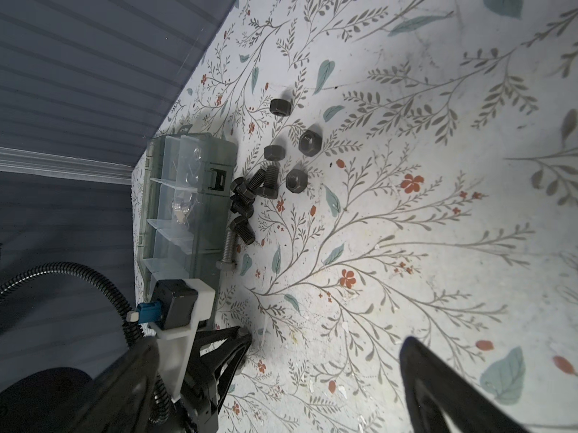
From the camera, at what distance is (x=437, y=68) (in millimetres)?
171

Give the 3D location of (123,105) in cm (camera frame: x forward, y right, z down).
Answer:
(55.0, -38.9, -24.5)

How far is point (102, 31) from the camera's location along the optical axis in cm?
38.9

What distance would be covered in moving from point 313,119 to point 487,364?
0.22 meters

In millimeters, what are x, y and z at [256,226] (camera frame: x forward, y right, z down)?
(306, -42, 12)

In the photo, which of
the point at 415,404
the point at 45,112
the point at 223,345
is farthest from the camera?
the point at 45,112

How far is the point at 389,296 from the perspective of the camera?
0.19 metres

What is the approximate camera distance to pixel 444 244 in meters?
0.17

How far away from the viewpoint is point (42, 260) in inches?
24.54

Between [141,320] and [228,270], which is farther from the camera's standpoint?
[228,270]

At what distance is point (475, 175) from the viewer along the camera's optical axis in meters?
0.15

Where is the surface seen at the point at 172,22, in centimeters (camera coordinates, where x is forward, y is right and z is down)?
(40.1, -19.8, -31.1)

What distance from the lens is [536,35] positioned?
0.14 m

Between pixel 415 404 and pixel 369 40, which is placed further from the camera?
pixel 369 40

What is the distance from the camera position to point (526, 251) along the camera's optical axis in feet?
0.46

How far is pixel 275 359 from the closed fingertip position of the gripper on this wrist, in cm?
21.0

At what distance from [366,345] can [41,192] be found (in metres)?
0.90

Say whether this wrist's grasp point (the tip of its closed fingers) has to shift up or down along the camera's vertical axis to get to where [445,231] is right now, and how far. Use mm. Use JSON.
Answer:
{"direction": "up", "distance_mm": 39}

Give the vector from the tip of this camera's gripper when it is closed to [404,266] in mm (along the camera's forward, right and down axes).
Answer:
(88, 90, -14)

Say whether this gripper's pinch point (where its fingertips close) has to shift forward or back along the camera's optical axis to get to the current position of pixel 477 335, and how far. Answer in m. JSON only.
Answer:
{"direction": "forward", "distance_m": 0.059}

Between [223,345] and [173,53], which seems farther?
[173,53]

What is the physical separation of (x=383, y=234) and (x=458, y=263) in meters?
0.05

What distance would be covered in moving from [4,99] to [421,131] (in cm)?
75.2

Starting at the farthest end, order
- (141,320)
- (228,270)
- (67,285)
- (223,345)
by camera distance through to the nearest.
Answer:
(67,285) → (228,270) → (223,345) → (141,320)

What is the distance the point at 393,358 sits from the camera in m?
0.19

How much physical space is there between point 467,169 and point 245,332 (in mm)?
280

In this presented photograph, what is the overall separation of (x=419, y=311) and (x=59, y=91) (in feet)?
2.33
